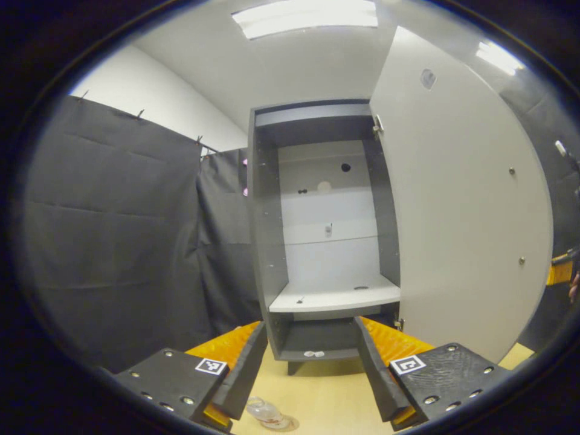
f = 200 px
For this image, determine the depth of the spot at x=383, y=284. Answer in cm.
50.5 cm.
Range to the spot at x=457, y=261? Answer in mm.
195 mm.
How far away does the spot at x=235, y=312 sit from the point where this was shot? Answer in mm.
1032 mm.
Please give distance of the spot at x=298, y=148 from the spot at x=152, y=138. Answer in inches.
38.9 in.
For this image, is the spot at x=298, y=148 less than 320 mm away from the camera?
No.
